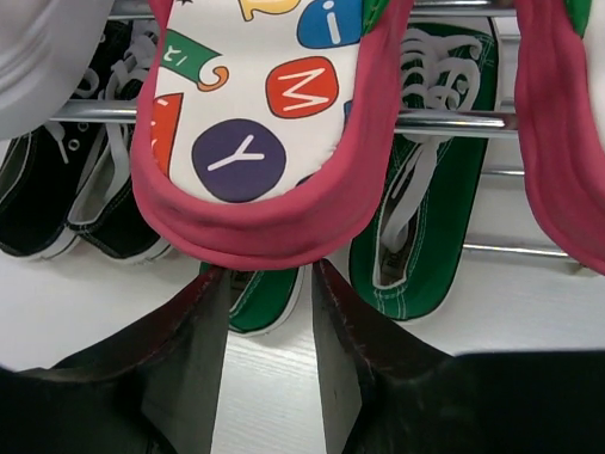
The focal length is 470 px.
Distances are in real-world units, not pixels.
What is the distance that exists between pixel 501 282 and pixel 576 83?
0.754ft

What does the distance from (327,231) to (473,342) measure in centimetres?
24.1

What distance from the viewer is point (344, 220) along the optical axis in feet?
0.43

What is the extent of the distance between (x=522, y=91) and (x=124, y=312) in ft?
1.06

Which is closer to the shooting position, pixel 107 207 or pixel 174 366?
pixel 174 366

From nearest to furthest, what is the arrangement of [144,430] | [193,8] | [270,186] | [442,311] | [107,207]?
[144,430]
[270,186]
[193,8]
[107,207]
[442,311]

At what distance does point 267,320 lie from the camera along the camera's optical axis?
29.4 cm

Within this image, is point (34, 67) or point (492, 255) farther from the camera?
point (492, 255)

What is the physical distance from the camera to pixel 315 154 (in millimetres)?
123

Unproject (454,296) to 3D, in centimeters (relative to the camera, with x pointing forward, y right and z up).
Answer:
(34.2, 10.8, -5.0)

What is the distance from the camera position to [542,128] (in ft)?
0.48

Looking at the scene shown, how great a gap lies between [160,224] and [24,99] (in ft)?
0.33

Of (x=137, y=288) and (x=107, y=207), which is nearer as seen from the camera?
(x=107, y=207)

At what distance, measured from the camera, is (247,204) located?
0.12 m

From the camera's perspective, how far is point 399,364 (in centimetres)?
7.1

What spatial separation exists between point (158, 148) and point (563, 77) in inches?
4.74

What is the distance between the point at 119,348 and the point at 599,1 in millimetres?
157

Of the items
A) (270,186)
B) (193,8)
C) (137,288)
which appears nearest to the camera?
(270,186)

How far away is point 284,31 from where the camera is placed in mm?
142

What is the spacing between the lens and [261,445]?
327 mm

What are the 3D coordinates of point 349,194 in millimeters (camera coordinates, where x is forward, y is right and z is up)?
(127, 12, 9)

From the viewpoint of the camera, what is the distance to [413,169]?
0.881ft

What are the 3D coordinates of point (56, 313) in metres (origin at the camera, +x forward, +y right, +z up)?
(0.379, -0.201, -0.071)
